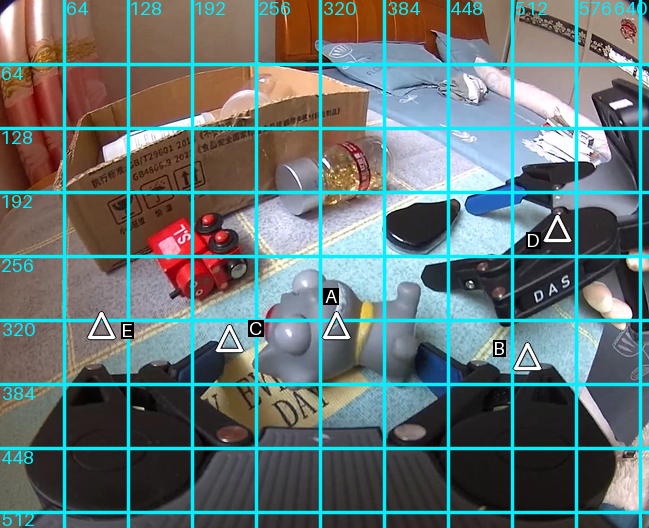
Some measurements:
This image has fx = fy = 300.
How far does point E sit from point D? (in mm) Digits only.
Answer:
277
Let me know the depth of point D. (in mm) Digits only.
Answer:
125
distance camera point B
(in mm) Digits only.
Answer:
155
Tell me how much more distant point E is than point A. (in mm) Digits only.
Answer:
35
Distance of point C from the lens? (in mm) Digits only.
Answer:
159
